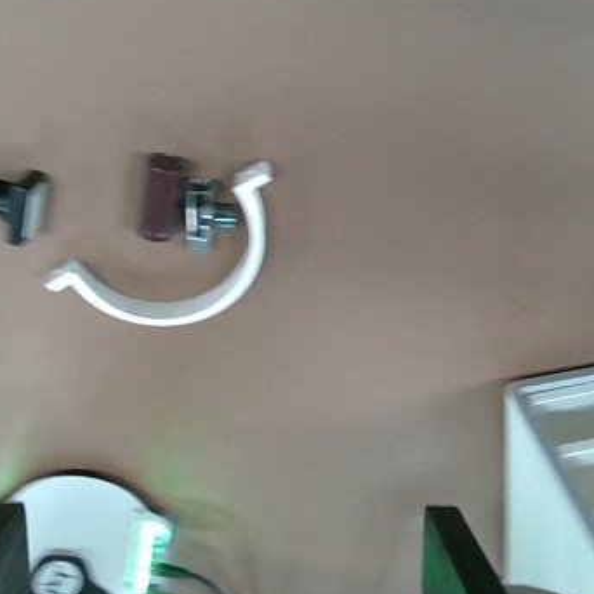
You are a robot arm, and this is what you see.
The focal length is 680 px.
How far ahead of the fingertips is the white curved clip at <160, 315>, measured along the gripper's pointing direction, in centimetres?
40.2 cm
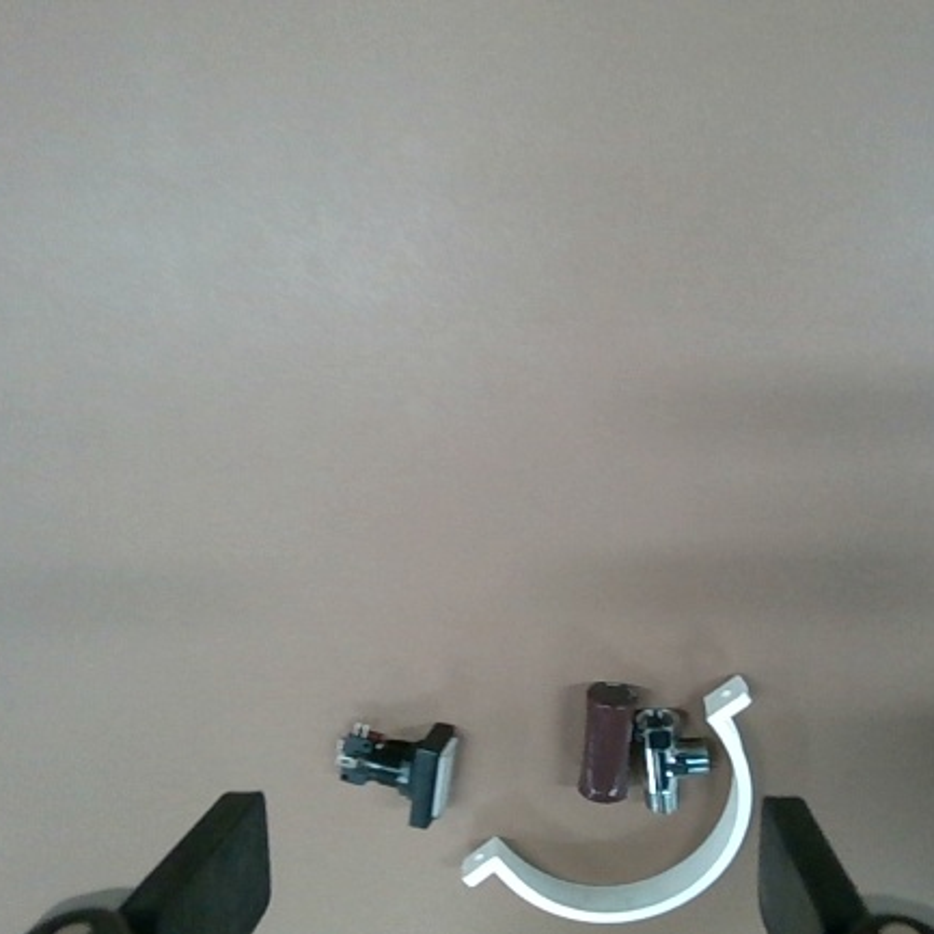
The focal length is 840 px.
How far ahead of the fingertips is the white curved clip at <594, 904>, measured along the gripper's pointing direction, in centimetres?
31.7 cm
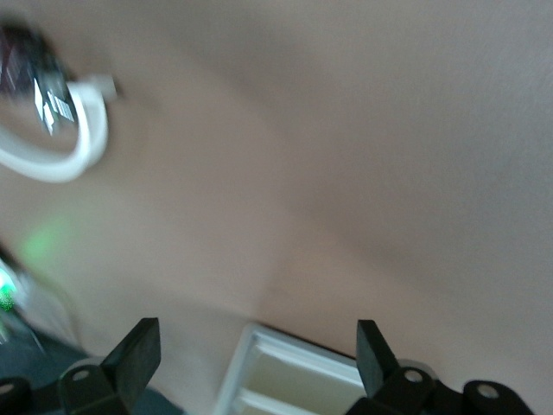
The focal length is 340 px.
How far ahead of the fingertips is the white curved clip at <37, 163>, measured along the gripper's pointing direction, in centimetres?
18.3 cm
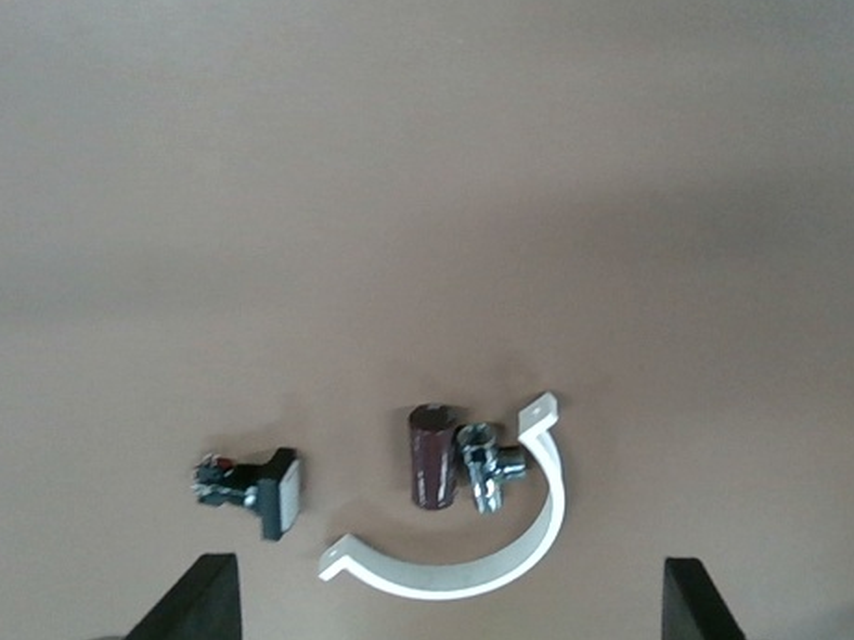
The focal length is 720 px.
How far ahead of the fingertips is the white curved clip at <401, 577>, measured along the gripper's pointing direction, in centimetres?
31.6 cm
